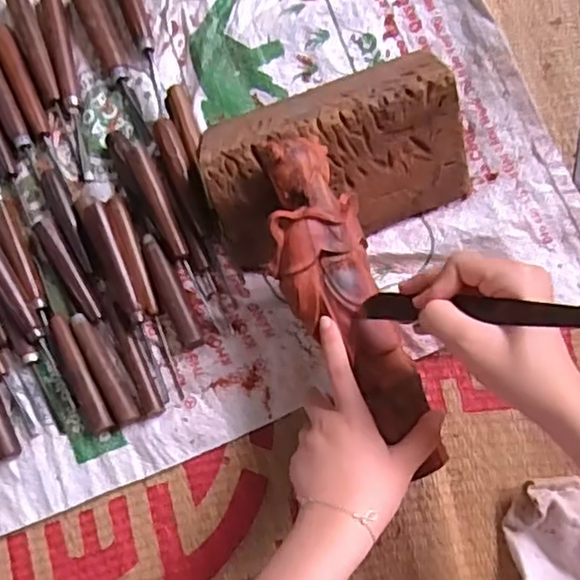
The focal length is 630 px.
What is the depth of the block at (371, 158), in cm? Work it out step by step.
Endpoints: (209, 202), (461, 113)
Real size ≈ 21.7 cm
Apparent size = sqrt((461 - 209)^2 + (202 - 113)^2) = 267 px
Distance = focal length * real size / apparent size = 630 * 21.7 / 267 = 51.2 cm
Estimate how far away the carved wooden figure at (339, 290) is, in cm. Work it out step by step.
Endpoints: (277, 138), (391, 445)
Real size ≈ 24.3 cm
Apparent size = sqrt((391 - 277)^2 + (445 - 138)^2) = 327 px
Distance = focal length * real size / apparent size = 630 * 24.3 / 327 = 46.8 cm
